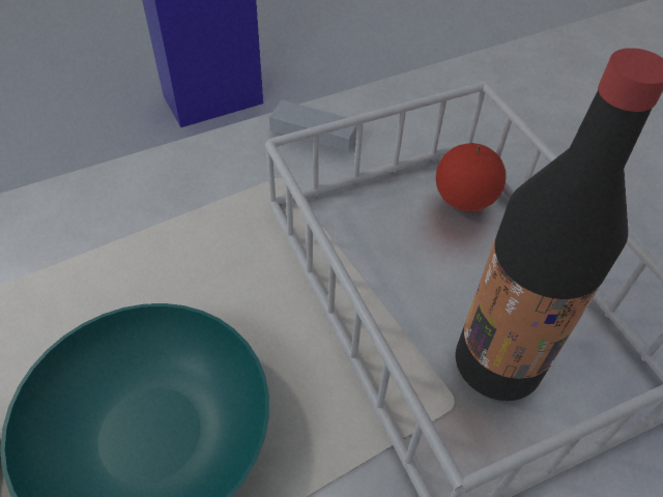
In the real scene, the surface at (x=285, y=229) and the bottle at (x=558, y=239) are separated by thirty-one centimetres, point to point.
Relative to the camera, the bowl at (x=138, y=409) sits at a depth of fifty-one centimetres.
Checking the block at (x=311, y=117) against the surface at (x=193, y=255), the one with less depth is the surface at (x=193, y=255).
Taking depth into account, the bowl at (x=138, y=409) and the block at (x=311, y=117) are thirty-seven centimetres apart.
